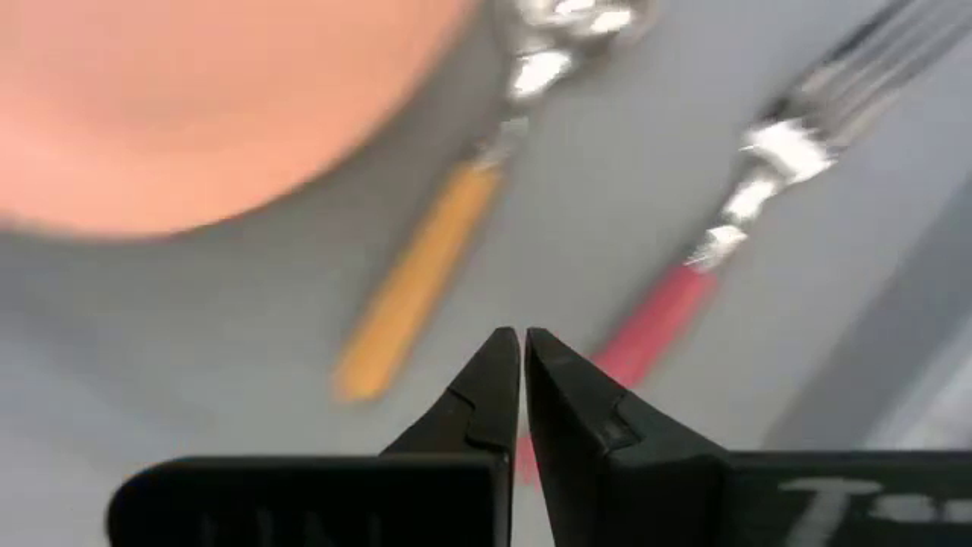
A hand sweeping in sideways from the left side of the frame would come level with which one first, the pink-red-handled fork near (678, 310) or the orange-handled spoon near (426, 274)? the orange-handled spoon
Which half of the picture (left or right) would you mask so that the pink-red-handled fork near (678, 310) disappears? right
